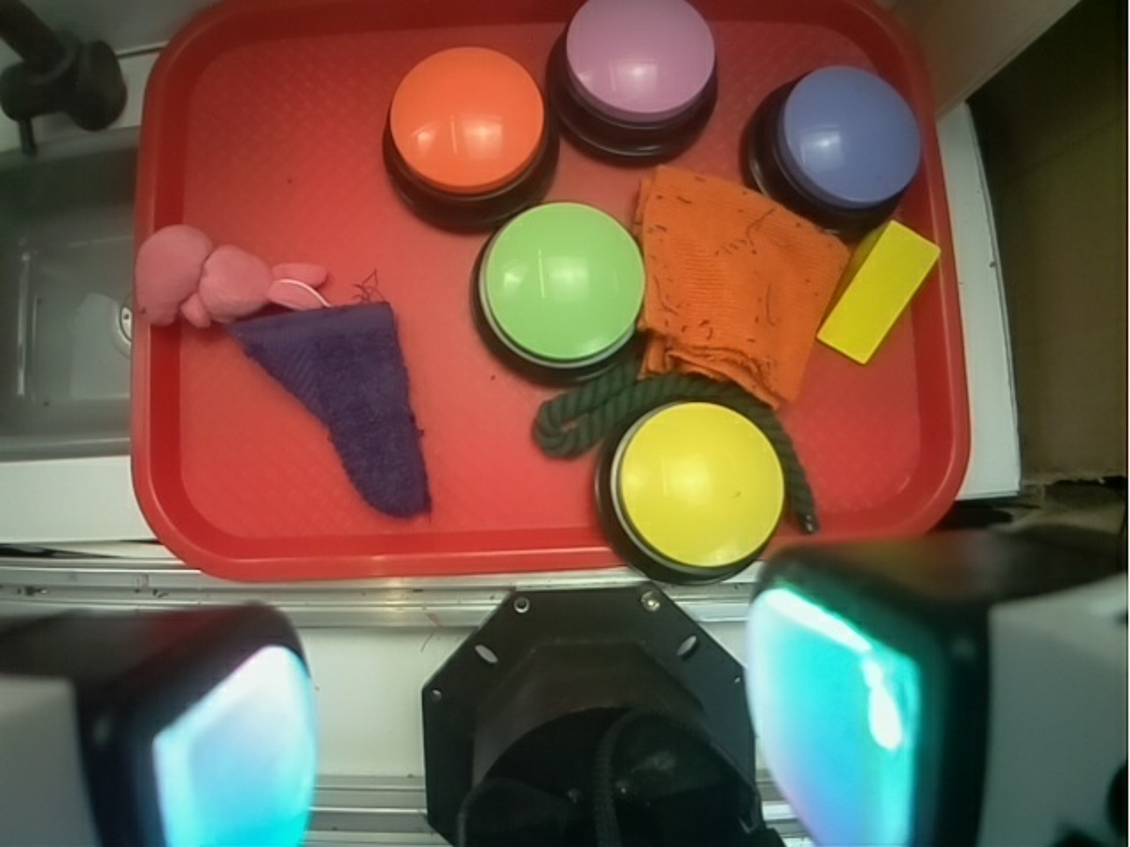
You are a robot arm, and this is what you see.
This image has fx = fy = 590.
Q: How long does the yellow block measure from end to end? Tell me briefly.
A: My estimate is 7.2 cm.
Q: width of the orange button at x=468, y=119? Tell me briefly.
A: I'd say 7.3 cm.
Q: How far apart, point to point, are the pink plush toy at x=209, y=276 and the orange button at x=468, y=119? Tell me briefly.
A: Approximately 14.0 cm.
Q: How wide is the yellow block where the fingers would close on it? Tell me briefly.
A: Roughly 3.7 cm.
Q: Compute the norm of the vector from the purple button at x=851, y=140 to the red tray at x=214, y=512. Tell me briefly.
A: Around 36.8 cm, point to point.
